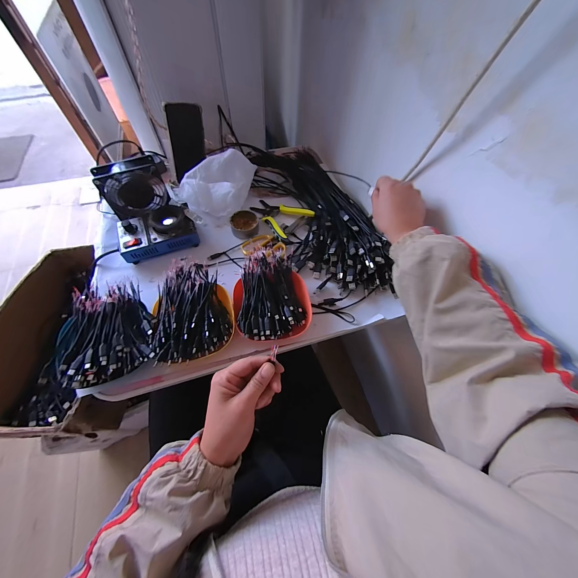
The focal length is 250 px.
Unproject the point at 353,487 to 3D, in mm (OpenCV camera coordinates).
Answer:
(61, 189, 238)

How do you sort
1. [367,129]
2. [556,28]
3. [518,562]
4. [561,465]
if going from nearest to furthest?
[518,562]
[561,465]
[556,28]
[367,129]

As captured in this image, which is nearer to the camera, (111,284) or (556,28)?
(556,28)

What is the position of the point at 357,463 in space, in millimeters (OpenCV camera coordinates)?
(72, 182, 262)

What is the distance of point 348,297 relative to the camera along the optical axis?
49.3 centimetres

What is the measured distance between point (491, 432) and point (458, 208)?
0.286 m

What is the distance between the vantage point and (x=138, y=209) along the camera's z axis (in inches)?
22.89

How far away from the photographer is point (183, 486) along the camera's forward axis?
256 mm

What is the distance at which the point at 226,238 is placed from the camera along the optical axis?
57.1 cm

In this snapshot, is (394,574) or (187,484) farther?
(187,484)

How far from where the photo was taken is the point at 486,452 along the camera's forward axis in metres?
0.235

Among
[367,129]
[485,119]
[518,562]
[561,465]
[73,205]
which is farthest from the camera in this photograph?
[73,205]

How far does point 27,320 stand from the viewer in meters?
0.639

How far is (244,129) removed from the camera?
70.6 cm

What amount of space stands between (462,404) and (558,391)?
78 millimetres

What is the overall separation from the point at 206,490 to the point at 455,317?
339 mm

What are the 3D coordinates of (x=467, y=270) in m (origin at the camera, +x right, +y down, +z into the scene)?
(0.226, -0.023, 0.316)

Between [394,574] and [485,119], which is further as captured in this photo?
[485,119]

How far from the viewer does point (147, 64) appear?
21.04 inches

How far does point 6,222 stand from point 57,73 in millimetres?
721

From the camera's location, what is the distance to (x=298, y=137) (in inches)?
35.04

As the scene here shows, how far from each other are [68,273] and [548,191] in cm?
102.1

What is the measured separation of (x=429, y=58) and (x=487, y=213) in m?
0.233
